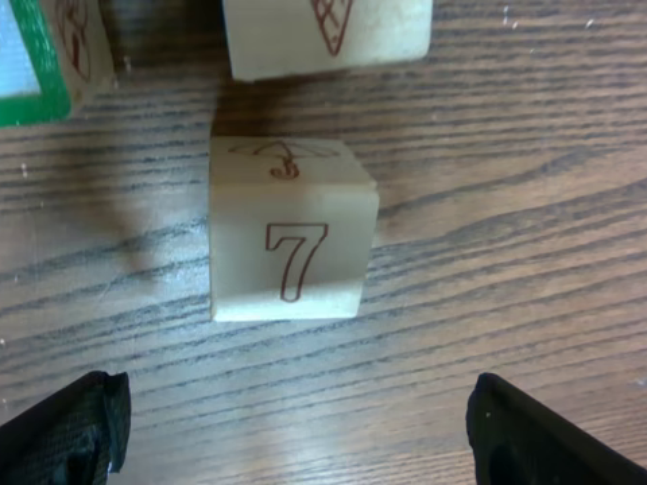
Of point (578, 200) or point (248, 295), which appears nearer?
point (248, 295)

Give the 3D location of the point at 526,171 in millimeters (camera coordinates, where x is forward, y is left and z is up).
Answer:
(118, -52, 18)

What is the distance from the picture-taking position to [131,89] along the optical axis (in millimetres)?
88

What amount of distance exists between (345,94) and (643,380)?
0.165m

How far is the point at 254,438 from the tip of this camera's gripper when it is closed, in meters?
0.068

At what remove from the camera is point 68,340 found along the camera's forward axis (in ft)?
0.378

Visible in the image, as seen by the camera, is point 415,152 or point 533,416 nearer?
point 533,416

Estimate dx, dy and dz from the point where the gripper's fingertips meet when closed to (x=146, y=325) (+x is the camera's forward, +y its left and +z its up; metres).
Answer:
(0.024, 0.040, 0.011)

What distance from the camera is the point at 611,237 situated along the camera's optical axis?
136 millimetres

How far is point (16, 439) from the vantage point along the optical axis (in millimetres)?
60

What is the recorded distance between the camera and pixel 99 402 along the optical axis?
0.269 ft

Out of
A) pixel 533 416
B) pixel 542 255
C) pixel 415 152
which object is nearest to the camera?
pixel 533 416

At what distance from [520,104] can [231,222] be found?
77mm

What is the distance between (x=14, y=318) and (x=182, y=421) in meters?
0.061

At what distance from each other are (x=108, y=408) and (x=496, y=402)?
7.7 cm

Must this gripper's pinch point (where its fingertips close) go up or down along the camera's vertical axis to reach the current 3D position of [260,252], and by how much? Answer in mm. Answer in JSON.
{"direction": "up", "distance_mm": 32}

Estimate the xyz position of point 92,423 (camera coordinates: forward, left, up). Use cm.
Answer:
(7.9, 4.4, -3.4)

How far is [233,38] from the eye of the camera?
0.200 feet

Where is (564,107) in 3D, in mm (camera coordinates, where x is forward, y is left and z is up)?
(111, -58, 33)

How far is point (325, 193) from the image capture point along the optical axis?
0.077m

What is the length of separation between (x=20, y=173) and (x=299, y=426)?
11.7 centimetres

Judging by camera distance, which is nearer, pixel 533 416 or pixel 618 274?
pixel 533 416

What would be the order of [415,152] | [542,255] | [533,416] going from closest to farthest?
[533,416] → [415,152] → [542,255]

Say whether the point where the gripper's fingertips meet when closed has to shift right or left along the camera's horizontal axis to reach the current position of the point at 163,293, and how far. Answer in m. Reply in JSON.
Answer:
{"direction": "left", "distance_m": 0.033}

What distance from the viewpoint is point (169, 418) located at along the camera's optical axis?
5.43 inches

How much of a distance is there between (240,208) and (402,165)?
5.0cm

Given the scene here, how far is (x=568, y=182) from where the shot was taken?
0.123m
